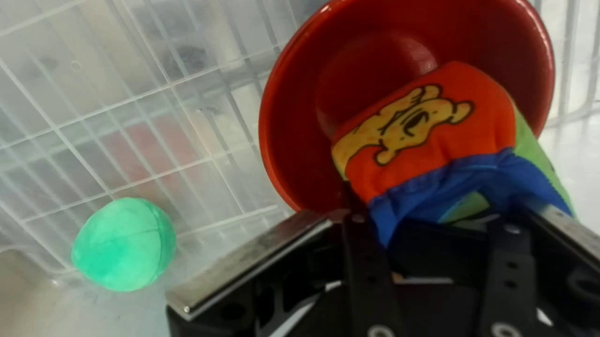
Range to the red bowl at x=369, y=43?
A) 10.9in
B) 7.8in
B
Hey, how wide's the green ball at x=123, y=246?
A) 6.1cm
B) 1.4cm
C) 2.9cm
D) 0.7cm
A
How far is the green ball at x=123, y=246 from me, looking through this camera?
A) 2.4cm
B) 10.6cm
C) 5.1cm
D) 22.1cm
D
